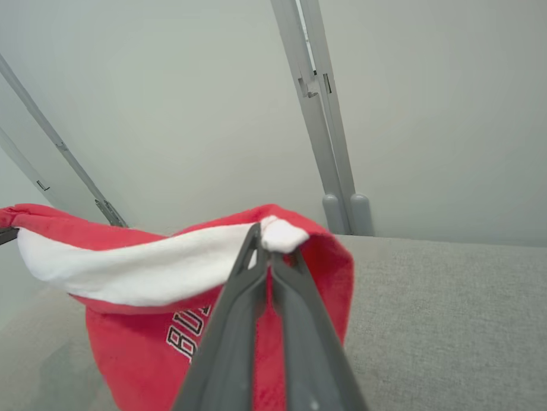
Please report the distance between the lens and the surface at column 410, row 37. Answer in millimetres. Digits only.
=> 442
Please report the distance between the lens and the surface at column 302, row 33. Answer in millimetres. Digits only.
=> 505
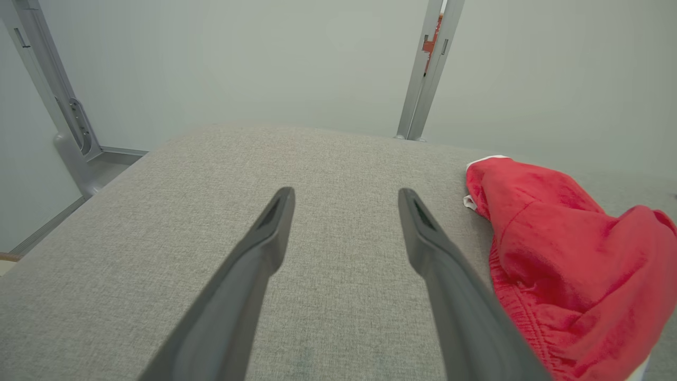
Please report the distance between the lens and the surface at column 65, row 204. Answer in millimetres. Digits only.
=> 608
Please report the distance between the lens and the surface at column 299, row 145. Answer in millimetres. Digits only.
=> 383
